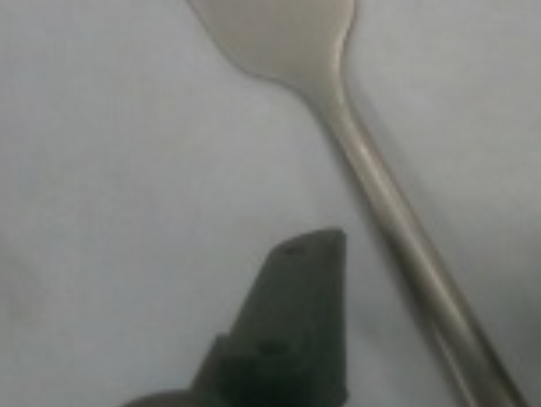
- Roughly how far is pixel (358, 366) from the fork @ (358, 146) in the actual scene?
a. 1.9 centimeters
b. 6.3 centimeters
c. 3.5 centimeters
- c. 3.5 centimeters
- Judging from the image, how far is pixel (320, 15) from pixel (132, 235)?
a. 3.2 centimeters
b. 4.6 centimeters
- b. 4.6 centimeters
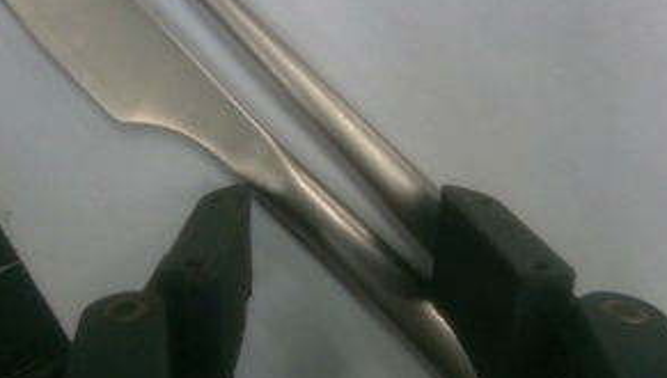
- Roughly how far is pixel (85, 12) from the knife @ (147, 97) in the actual scene?
a. 4.7 centimeters
b. 2.2 centimeters
- b. 2.2 centimeters
- Judging from the image, how far is pixel (665, 232) from pixel (285, 269)?
a. 14.6 centimeters
b. 9.3 centimeters
- b. 9.3 centimeters
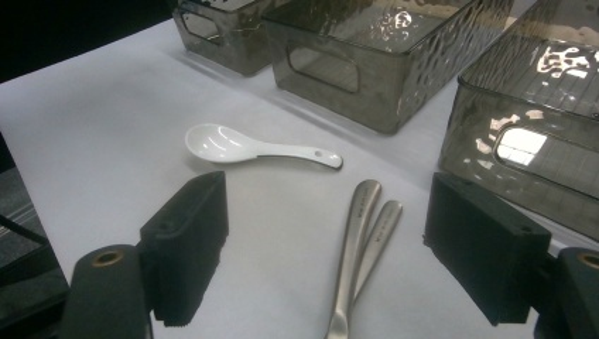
- Roughly how far is pixel (232, 125) from the small white ceramic spoon @ (242, 150) in the actual scene?
a. 8.2 centimeters
b. 5.0 centimeters
- b. 5.0 centimeters
- Judging from the image, how far is pixel (113, 158) from pixel (37, 133)?
a. 32.5 centimeters
b. 19.9 centimeters
c. 53.0 centimeters
d. 12.2 centimeters
- d. 12.2 centimeters
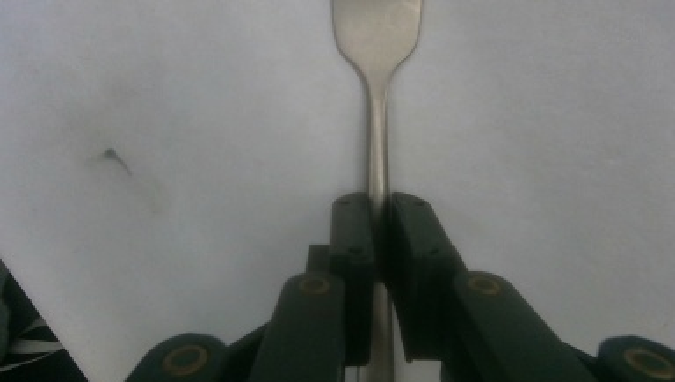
- Roughly how far is the fork @ (377, 39) from pixel (118, 308) in the actual scene?
a. 10.6 centimeters
b. 2.4 centimeters
c. 5.0 centimeters
- a. 10.6 centimeters
- Judging from the image, how far is pixel (41, 185) from pixel (74, 154)?
a. 2.4 centimeters
b. 1.4 centimeters
- b. 1.4 centimeters
